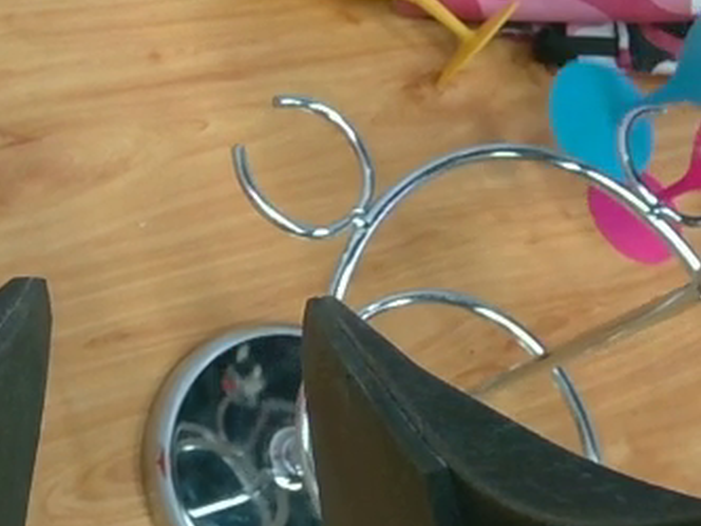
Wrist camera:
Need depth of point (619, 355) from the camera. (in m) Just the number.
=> 0.619
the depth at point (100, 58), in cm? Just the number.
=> 52.4
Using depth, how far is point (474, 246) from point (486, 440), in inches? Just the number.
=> 20.2
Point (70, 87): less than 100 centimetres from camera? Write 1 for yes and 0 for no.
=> 1
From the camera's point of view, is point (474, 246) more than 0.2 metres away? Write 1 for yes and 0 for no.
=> 1
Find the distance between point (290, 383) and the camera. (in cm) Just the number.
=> 48.4
